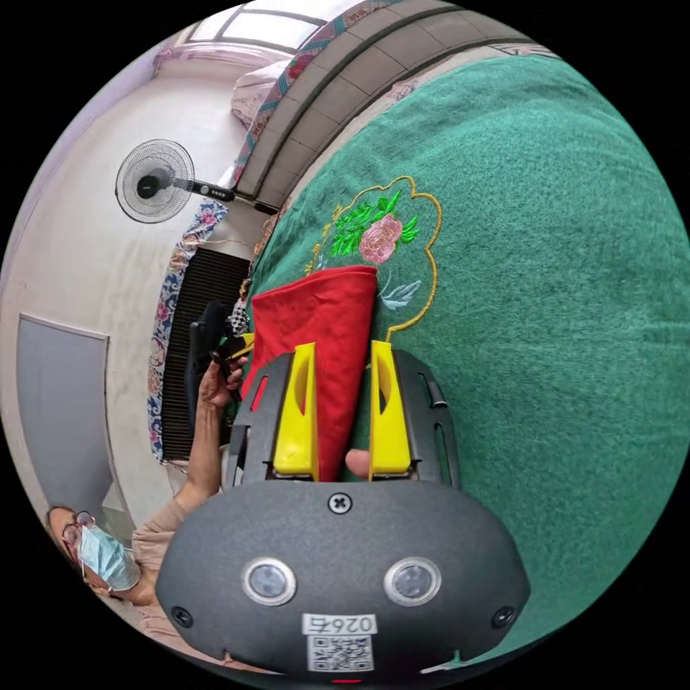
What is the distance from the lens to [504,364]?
109 mm

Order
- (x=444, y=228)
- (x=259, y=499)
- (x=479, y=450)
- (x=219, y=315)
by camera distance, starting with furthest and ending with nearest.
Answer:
(x=219, y=315) > (x=444, y=228) > (x=479, y=450) > (x=259, y=499)

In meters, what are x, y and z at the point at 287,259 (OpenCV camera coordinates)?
(-0.192, -0.293, 0.592)

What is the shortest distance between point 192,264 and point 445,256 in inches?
63.19

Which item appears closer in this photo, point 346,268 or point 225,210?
point 346,268

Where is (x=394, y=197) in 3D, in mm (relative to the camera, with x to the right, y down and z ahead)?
(61, -198, 213)

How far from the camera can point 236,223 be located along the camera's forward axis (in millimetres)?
1314

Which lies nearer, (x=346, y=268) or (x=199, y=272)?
(x=346, y=268)

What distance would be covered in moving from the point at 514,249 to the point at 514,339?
0.066m

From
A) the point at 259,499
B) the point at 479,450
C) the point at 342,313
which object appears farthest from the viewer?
the point at 342,313

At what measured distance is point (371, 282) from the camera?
0.206m

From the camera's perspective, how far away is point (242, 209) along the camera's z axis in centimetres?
131.3

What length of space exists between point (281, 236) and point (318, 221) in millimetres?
301

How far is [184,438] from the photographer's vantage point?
42.90 inches

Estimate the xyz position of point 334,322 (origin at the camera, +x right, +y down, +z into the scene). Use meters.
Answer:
(-0.014, -0.031, 0.215)

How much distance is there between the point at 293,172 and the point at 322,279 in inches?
60.50

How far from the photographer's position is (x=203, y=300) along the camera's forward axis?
117.7cm

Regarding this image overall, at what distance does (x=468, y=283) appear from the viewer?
0.135 m

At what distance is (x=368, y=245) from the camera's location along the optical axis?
25.1cm

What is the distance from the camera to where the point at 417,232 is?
18.1 cm

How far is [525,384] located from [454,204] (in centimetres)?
16.4

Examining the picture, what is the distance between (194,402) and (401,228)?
1.030 meters

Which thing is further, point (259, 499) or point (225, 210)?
point (225, 210)
